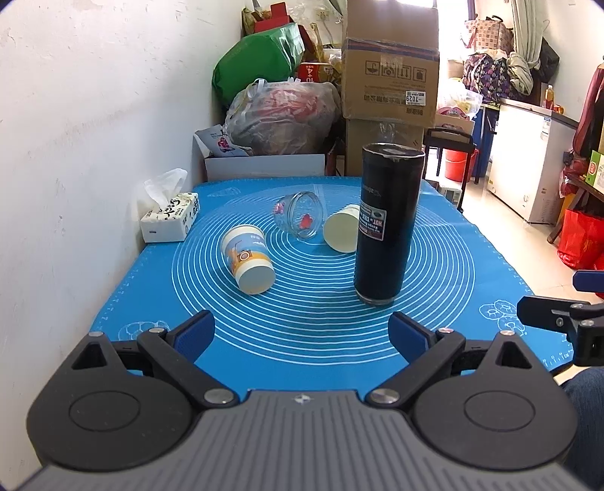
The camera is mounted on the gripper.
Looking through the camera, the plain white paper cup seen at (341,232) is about 46 centimetres away.
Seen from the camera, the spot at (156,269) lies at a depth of 43 centimetres.
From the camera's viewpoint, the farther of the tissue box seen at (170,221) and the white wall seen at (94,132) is the tissue box.
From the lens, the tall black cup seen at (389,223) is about 29 centimetres away.
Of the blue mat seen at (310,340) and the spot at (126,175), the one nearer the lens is the blue mat seen at (310,340).
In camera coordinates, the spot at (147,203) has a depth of 51 centimetres.
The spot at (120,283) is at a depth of 40 centimetres.
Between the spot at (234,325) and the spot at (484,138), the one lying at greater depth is the spot at (484,138).
